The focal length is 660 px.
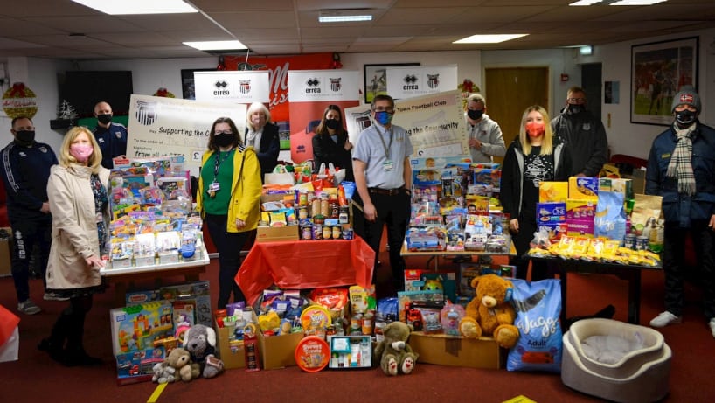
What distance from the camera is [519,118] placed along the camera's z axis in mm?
10688

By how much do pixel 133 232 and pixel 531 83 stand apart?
7953 mm

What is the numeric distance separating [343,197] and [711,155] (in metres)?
2.49

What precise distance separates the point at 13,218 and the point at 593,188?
177 inches

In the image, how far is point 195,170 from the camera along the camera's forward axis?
6066 mm

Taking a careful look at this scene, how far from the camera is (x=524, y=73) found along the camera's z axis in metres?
10.5

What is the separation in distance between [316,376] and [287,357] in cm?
25

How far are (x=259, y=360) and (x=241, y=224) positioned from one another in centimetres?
97

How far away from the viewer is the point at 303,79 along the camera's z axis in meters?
6.87

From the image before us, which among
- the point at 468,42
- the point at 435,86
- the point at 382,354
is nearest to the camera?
the point at 382,354

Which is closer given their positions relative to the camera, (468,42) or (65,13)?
(65,13)

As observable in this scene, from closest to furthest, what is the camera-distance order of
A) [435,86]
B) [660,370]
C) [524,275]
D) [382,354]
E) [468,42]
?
1. [660,370]
2. [382,354]
3. [524,275]
4. [435,86]
5. [468,42]

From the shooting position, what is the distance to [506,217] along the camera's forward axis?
451cm

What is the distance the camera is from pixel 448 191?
16.1 feet

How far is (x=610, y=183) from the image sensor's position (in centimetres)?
398

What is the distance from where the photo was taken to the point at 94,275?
13.1 ft

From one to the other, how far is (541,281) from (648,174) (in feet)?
4.42

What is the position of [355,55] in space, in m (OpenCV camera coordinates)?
(-0.03, -2.18, 9.84)

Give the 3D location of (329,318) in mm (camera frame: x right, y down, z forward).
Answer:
(-176, 747, 4207)

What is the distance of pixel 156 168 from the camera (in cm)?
454

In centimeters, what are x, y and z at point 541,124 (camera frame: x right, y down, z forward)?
(123, -52, 443)

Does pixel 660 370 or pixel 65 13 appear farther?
pixel 65 13

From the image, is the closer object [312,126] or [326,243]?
[326,243]
